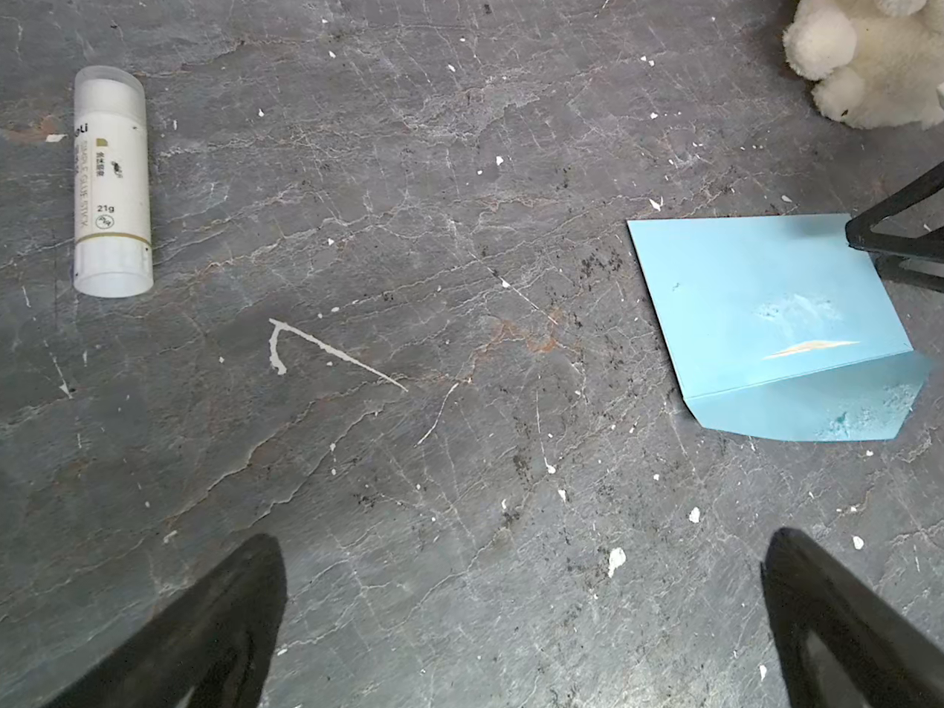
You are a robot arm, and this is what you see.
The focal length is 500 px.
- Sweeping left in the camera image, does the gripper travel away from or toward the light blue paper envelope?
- Away from.
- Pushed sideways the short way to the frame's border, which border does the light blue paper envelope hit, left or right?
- Right.
